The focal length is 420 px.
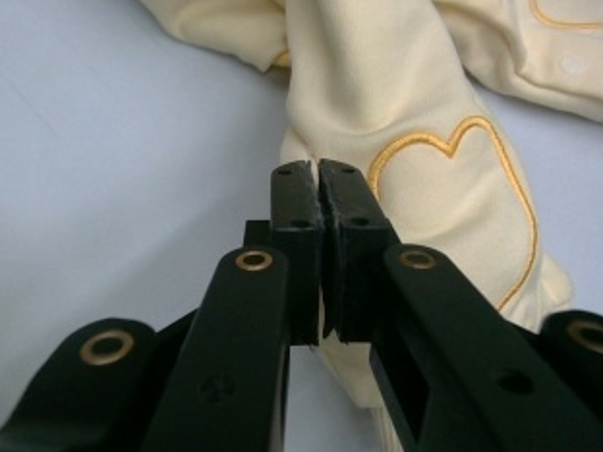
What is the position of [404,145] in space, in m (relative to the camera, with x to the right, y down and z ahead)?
(0.035, -0.027, 0.144)

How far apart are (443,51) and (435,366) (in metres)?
0.136

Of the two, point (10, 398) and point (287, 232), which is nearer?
point (287, 232)

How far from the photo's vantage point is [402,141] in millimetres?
143

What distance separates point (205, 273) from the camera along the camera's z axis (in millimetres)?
165

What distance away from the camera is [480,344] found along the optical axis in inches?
2.42

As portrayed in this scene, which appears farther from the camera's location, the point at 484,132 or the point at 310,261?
the point at 484,132

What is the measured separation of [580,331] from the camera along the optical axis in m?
0.068

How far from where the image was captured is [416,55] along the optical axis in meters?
0.153

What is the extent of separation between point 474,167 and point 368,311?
9.0cm

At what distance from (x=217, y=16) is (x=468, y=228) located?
0.142 meters

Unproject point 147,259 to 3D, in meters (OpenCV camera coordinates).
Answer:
(-0.061, 0.013, 0.164)

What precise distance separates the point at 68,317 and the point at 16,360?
0.022m

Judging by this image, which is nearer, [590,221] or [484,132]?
[484,132]

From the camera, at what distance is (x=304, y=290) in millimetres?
90

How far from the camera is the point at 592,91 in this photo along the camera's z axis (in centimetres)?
21.0

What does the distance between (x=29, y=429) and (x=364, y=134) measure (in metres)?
0.123

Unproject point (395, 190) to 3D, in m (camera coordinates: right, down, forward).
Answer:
(0.032, -0.012, 0.143)

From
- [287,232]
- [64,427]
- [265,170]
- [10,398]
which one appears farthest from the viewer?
[265,170]

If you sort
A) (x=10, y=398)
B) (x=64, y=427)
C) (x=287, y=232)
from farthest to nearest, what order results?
(x=10, y=398) > (x=287, y=232) > (x=64, y=427)

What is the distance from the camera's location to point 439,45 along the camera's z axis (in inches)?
6.30

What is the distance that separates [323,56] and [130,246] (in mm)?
103

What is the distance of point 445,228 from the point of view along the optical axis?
0.146 meters
